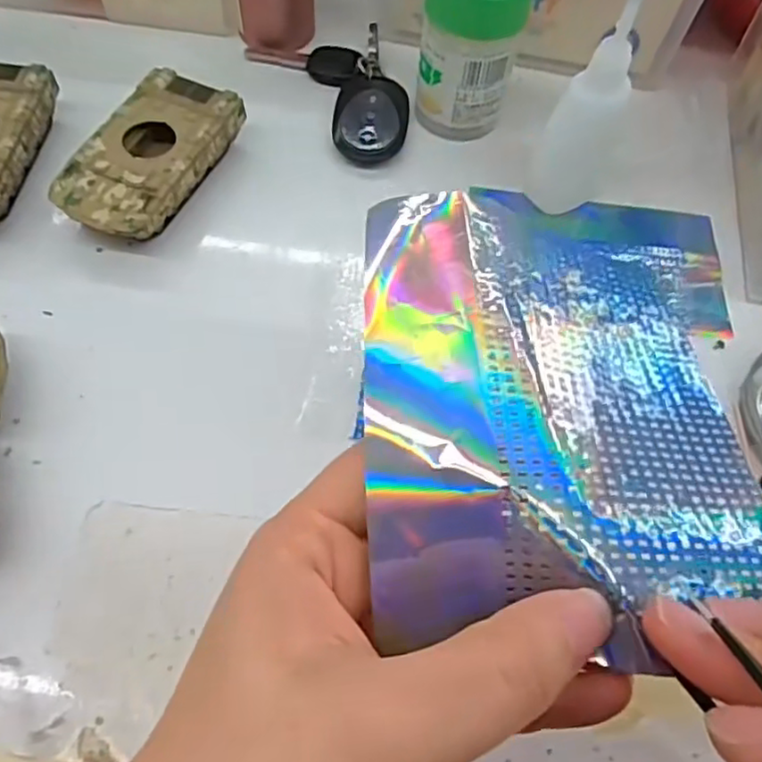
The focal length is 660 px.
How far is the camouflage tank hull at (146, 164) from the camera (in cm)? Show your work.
Edges: (206, 84), (89, 227)
Real size ≈ 8.9 cm
Size in pixels = sqrt((206 - 89)^2 + (227 - 84)^2) = 185 px
Depth = focal length * real size / size in pixels = 660 * 8.9 / 185 = 31.8 cm
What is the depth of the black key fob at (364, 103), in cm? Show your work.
Edges: (325, 45), (378, 165)
Real size ≈ 7.1 cm
Size in pixels = sqrt((378 - 325)^2 + (165 - 45)^2) = 131 px
Depth = focal length * real size / size in pixels = 660 * 7.1 / 131 = 35.8 cm
